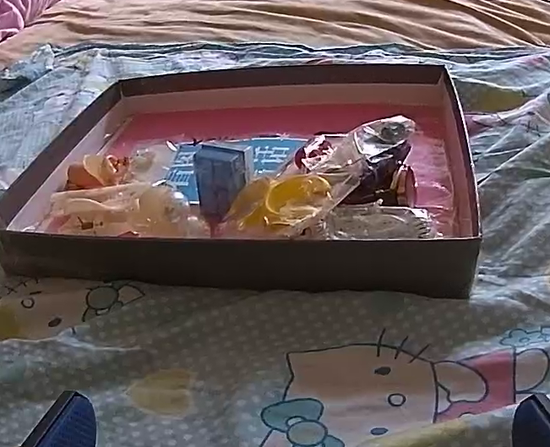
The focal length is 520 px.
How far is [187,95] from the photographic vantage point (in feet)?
1.53

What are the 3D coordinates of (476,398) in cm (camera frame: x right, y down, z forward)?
(8.9, 7.7, 20.8)

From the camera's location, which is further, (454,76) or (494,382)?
(454,76)

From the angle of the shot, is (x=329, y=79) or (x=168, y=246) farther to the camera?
(x=329, y=79)

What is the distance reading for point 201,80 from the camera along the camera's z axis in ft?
1.50

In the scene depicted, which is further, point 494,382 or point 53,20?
point 53,20

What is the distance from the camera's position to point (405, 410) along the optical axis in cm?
21.0

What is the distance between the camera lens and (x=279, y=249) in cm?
25.7

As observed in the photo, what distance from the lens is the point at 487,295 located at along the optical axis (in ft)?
0.82

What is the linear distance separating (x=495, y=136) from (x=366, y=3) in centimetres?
42.5

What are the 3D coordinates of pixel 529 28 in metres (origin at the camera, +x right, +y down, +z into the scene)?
(0.324, -0.258, 0.580)

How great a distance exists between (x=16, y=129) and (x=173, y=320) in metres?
0.40

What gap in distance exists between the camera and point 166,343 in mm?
254

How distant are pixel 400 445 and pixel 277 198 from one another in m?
0.15

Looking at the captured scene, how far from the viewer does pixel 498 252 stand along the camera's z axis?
11.07 inches

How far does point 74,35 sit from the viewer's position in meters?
0.83

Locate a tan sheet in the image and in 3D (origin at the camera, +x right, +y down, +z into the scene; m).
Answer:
(309, 5), at (0.048, -0.324, 0.722)

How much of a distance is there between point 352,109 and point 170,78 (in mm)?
170
